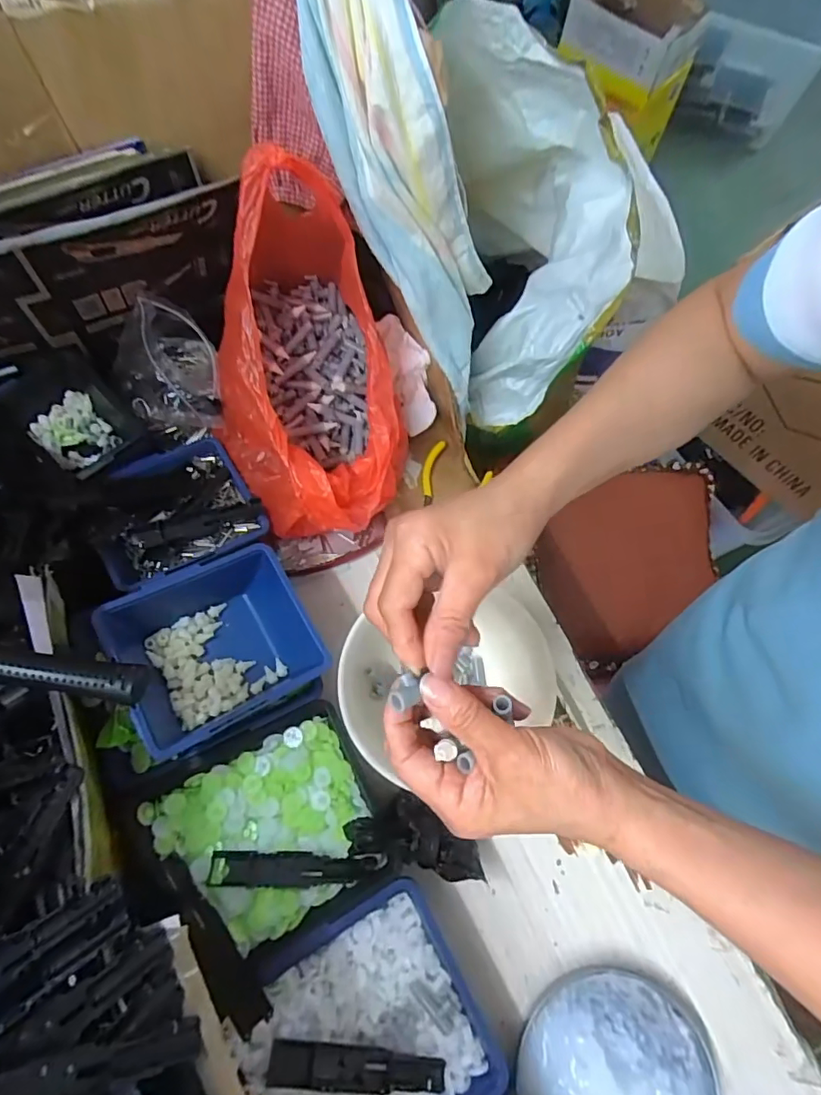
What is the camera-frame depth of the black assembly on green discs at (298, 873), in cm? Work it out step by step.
Edge pixels: (210, 868), (385, 868)
True size parallel to the image plane ≈ 12.9 cm
Size in pixels = 385 − 210 = 175 px
Focal length ≈ 540 px
Distance from the camera = focal length × true size / size in pixels = 540 × 12.9 / 175 = 39.8 cm
